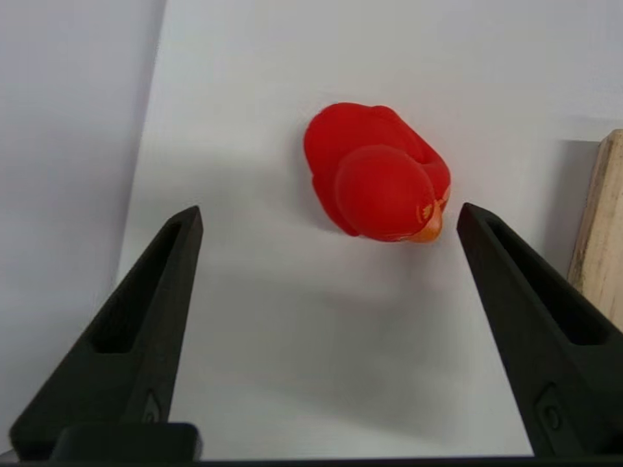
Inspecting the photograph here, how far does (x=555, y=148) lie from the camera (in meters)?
0.135

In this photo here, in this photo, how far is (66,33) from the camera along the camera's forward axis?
0.162 meters

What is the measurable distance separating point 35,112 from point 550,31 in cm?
18.4

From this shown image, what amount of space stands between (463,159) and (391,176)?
0.044m

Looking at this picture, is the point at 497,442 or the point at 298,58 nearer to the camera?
the point at 497,442

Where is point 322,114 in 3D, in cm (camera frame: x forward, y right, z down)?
(15.1, 0.4, -4.3)

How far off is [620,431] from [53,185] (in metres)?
0.193

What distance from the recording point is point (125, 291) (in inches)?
3.43

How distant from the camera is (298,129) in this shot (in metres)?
0.172

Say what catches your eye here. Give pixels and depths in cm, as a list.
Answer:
- duck (378, 174): 11.7 cm

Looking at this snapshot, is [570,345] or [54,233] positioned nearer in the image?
[570,345]

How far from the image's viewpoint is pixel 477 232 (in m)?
0.110

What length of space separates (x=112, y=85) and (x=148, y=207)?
58mm

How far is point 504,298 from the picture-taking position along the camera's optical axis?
95 mm

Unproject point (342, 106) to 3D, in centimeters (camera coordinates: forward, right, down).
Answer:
(15.0, 1.1, -4.5)

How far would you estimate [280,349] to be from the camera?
17.4 cm

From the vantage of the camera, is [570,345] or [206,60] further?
[206,60]

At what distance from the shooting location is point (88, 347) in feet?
0.237
